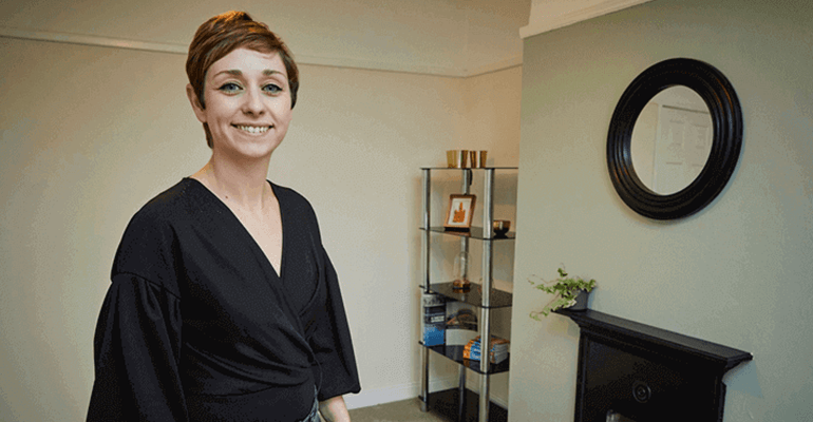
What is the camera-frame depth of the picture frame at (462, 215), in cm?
343.2
